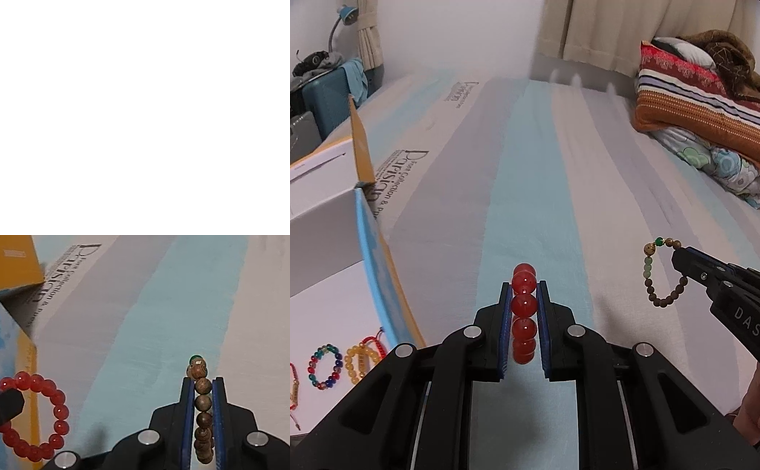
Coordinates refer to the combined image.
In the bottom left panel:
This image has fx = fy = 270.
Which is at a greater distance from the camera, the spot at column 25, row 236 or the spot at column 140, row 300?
spot at column 25, row 236
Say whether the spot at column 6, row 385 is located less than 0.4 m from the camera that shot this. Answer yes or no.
yes
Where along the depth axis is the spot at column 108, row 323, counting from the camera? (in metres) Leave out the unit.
0.397
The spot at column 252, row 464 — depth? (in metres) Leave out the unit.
0.066
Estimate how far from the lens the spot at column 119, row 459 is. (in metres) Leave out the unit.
0.071
